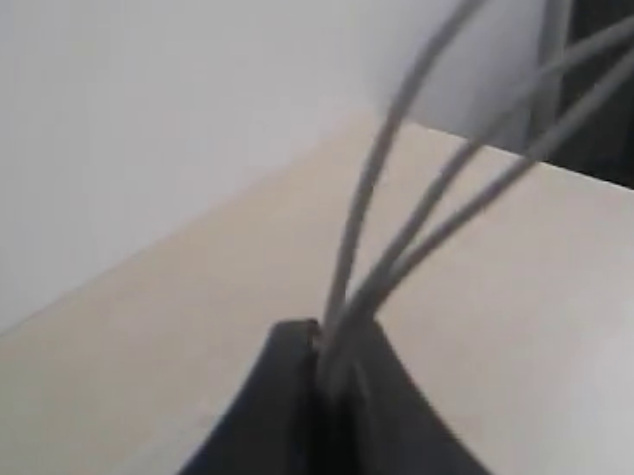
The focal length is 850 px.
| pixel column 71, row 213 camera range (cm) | 66.8 |
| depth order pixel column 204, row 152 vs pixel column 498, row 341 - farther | pixel column 204, row 152 |
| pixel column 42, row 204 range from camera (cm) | 64.0 |
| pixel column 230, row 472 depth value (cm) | 8.1 |
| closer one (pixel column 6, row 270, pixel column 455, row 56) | pixel column 6, row 270 |
